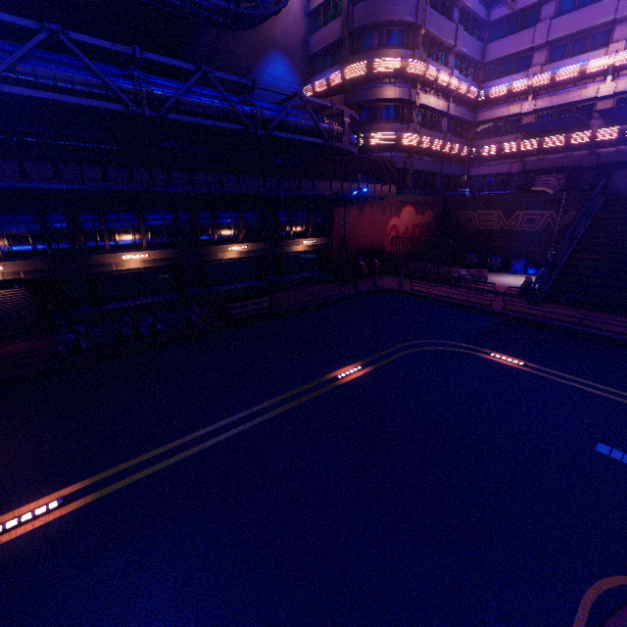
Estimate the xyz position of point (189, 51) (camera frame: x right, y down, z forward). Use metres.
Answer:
(-8.53, -18.04, 21.58)

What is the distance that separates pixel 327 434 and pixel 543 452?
4.70 m

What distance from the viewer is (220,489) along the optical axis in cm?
597

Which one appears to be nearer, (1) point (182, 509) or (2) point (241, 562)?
(2) point (241, 562)

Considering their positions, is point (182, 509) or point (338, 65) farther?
point (338, 65)

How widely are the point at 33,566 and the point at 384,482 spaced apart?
576 cm

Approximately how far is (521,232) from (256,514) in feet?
92.3

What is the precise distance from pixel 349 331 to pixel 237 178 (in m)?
10.2

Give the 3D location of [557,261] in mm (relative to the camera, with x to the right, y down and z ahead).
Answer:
(13900, -2981, 17828)

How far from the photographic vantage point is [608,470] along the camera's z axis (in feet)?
20.7

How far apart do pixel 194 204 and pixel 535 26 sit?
102 feet

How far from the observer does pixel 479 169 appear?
99.9 feet

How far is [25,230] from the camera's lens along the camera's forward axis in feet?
39.8

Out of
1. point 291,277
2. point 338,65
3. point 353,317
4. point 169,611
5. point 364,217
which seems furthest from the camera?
point 338,65

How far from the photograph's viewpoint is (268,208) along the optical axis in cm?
1919

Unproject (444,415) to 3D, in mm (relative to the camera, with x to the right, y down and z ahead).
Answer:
(3357, 2628, 8047)

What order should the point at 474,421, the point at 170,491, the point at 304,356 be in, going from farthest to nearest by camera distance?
the point at 304,356 > the point at 474,421 > the point at 170,491

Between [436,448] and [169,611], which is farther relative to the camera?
[436,448]

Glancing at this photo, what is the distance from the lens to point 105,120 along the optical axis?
1265cm

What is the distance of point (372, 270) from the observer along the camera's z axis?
24.1 meters

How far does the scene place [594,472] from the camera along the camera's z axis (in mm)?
6281

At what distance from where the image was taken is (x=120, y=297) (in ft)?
49.6

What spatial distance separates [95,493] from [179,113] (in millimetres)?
15054
